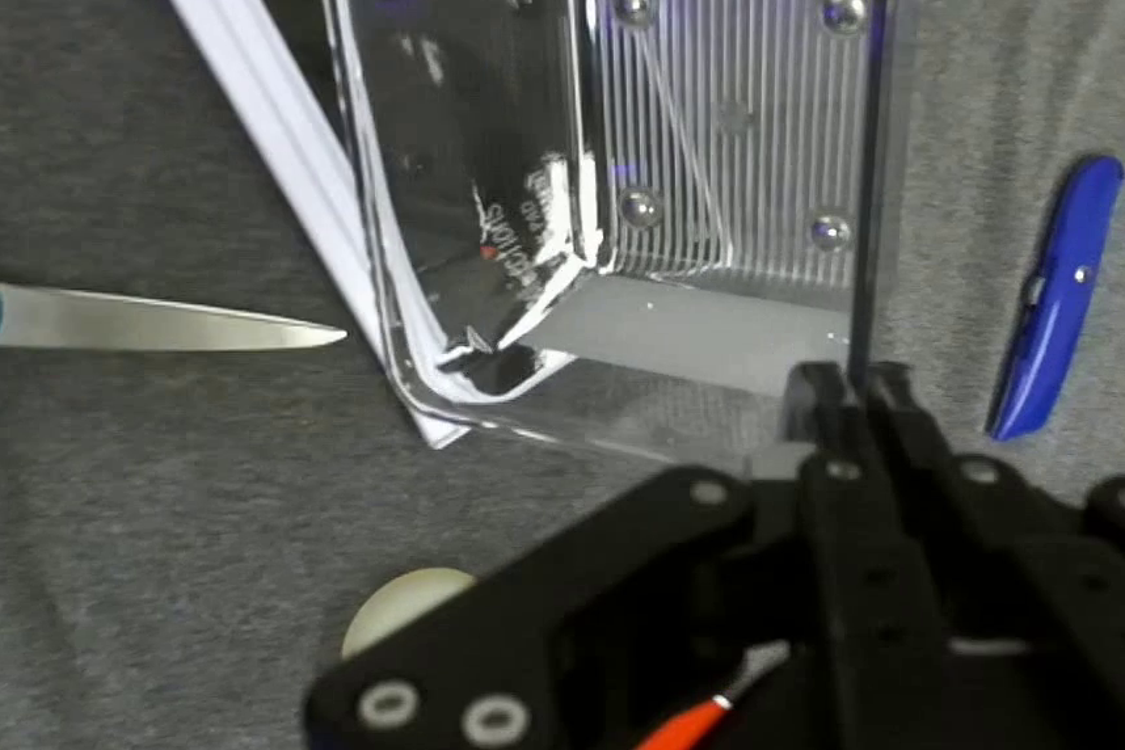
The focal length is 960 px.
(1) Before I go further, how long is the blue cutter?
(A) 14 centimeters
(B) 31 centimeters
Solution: A
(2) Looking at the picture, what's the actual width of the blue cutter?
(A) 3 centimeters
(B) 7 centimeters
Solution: A
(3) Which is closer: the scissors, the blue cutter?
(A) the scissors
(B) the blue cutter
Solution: A
